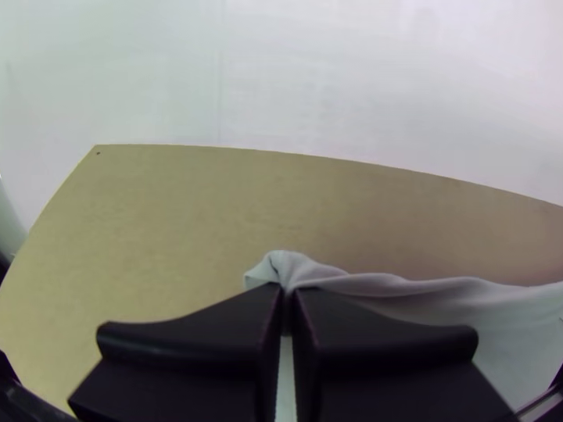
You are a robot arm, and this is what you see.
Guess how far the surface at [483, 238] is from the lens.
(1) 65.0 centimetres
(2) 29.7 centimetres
2
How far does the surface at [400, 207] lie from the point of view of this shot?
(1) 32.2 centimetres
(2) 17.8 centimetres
1
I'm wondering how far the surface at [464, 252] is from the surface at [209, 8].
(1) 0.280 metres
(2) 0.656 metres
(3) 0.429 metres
3
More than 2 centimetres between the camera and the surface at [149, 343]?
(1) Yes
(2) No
1
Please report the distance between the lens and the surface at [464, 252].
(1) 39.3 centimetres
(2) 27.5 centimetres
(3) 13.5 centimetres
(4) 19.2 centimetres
2
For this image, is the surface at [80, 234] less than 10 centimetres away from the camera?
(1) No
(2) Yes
1
